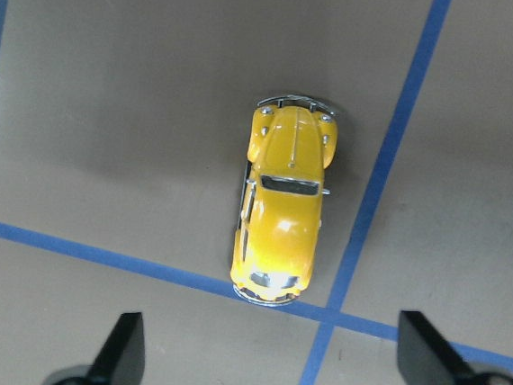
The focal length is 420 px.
What advance is still needed to bring the fingertips level with the car? In cm, please.
Answer:
About 6.4 cm
Work out how far left or right the car is from the claw. In cm, please.
Answer:
Right: 1.5 cm
